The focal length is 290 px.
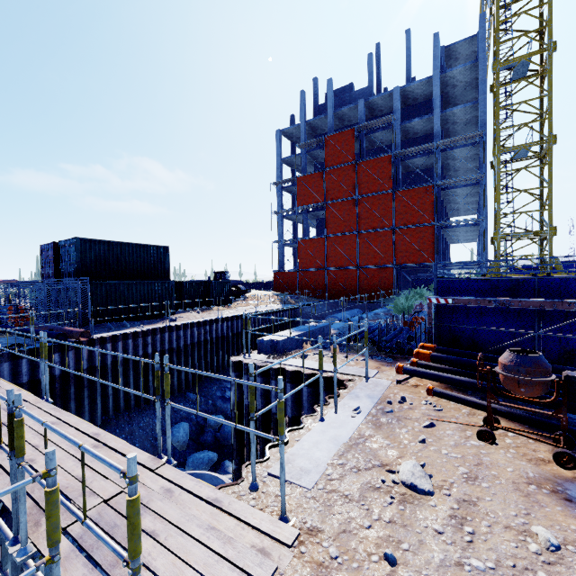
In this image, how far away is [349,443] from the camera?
13.5 ft

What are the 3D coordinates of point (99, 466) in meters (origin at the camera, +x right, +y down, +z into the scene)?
(-2.41, 2.28, 3.68)

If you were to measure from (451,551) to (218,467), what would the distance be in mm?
13770

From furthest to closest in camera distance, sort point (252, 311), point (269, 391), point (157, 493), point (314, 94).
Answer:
point (314, 94), point (252, 311), point (269, 391), point (157, 493)

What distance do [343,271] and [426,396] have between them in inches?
1134

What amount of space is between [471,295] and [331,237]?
93.8 feet

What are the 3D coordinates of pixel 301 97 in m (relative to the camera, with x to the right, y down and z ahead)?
(1.74, -25.43, 38.47)

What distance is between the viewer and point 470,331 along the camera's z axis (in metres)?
6.82

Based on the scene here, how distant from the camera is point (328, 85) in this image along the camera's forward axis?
36.3m

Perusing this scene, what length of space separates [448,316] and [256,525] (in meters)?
6.39

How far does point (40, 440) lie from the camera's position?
4332mm

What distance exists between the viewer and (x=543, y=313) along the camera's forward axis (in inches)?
227

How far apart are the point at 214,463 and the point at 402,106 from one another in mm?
41494

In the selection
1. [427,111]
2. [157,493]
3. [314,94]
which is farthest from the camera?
[314,94]

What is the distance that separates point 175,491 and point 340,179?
3491 centimetres

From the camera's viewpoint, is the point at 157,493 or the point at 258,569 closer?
the point at 258,569

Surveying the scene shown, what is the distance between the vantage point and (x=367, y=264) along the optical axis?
3244cm

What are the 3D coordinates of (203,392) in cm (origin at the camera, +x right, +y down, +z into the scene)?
(-507, 631, 1734)

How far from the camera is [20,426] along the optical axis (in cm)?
252

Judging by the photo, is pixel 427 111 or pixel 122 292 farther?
pixel 427 111

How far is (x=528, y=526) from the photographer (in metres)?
2.71

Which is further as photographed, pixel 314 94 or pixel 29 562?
pixel 314 94

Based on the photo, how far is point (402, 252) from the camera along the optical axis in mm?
30422
